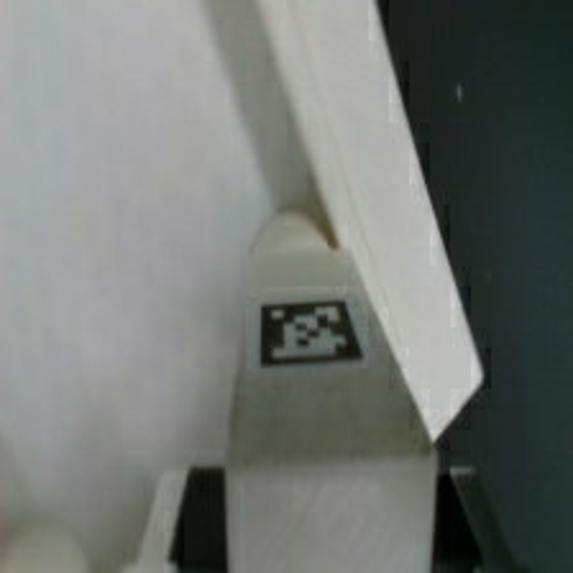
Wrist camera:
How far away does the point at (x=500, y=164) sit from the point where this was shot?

0.156 m, roughly.

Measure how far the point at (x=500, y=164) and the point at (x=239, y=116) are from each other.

The distance is about 0.100 m.

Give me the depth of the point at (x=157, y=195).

I'd estimate 0.141 m.

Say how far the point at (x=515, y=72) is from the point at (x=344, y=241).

It's about 0.082 m.

